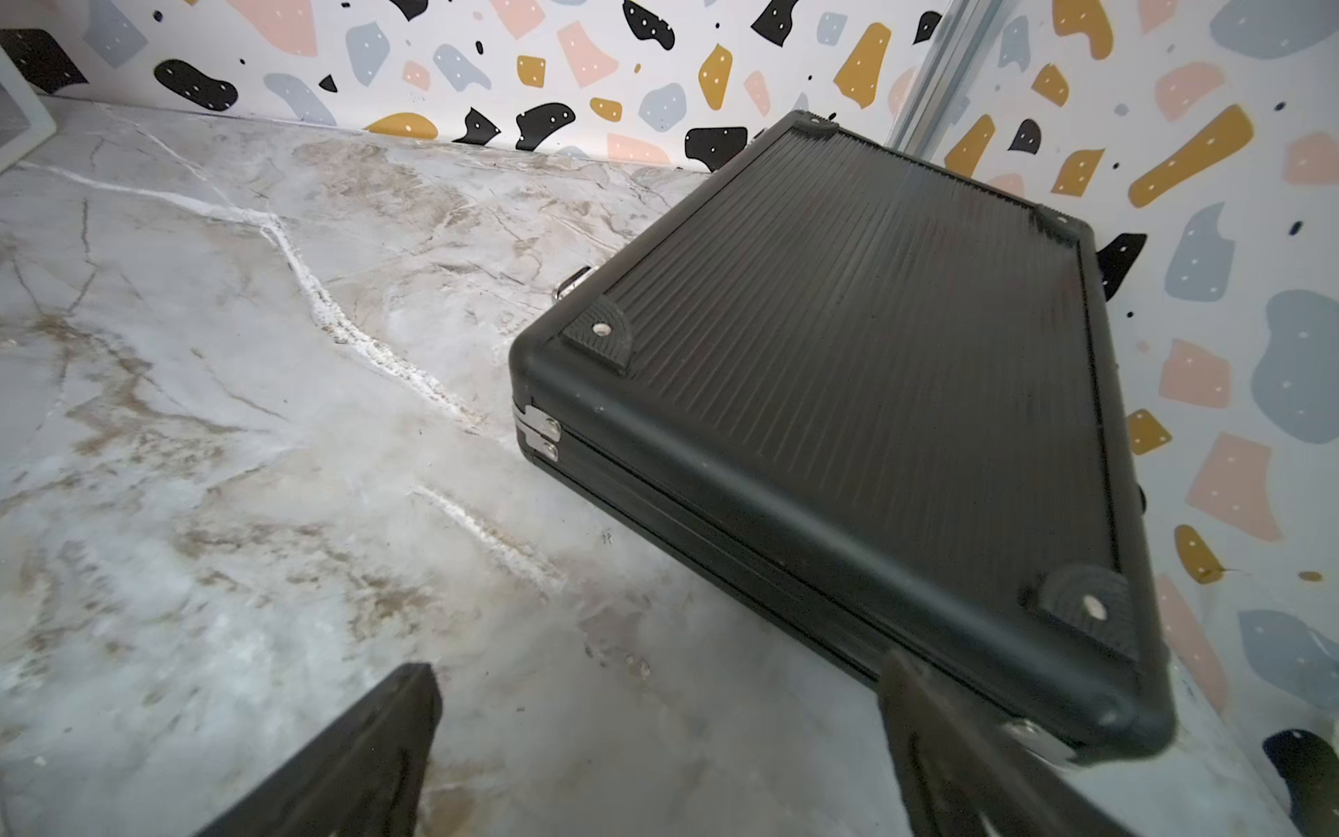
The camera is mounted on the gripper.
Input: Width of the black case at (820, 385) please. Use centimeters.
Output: 19.3 centimeters wide.
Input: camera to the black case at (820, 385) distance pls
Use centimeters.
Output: Depth: 15.9 centimeters.
